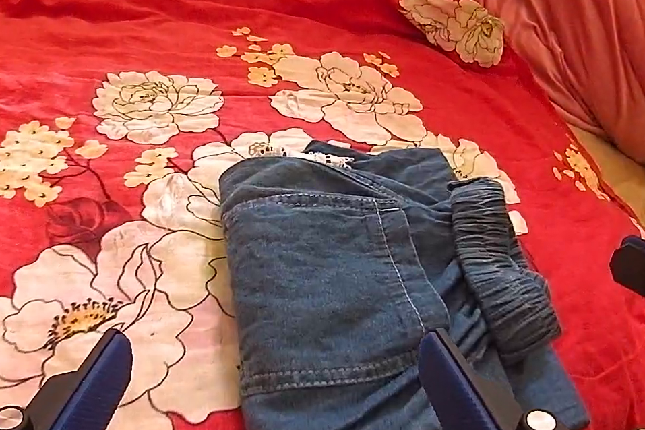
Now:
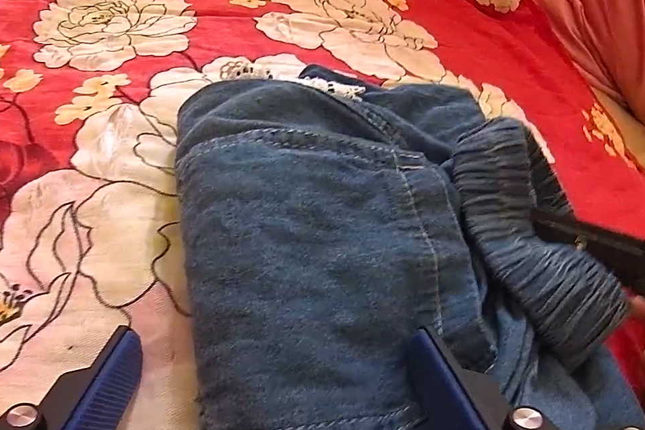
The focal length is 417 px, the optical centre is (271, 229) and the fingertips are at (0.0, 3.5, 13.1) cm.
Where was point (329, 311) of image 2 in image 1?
[323, 302]
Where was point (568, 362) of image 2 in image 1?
[508, 355]
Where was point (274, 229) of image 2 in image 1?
[288, 258]
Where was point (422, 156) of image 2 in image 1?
[402, 198]
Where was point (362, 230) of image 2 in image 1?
[348, 258]
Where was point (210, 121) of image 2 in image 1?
[246, 188]
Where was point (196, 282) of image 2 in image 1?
[238, 289]
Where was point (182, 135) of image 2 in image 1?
[224, 197]
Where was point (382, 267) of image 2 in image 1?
[360, 278]
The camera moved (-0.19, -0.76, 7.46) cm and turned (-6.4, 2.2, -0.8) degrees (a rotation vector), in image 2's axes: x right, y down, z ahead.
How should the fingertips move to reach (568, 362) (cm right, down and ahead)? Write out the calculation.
Same point in image 1: (508, 355)
Lens distortion: too large to triangulate
Depth by eye ≈ 11.3 cm
Right of the camera ≈ 10.4 cm
Down from the camera ≈ 4.7 cm
From the fingertips = (right, down, depth) - fingertips = (10.4, 4.7, 11.3) - (0.0, 3.5, 13.1) = (10.4, 1.2, -1.8) cm
If I closed now, would that point be between the fingertips? no
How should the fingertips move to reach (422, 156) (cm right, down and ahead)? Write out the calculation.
Same point in image 1: (402, 198)
Lens distortion: too large to triangulate
Depth by eye ≈ 14.8 cm
Right of the camera ≈ 5.7 cm
Down from the camera ≈ -2.8 cm
From the fingertips = (right, down, depth) - fingertips = (5.7, -2.8, 14.8) - (0.0, 3.5, 13.1) = (5.7, -6.3, 1.7) cm
If I closed now, would that point be between the fingertips? no
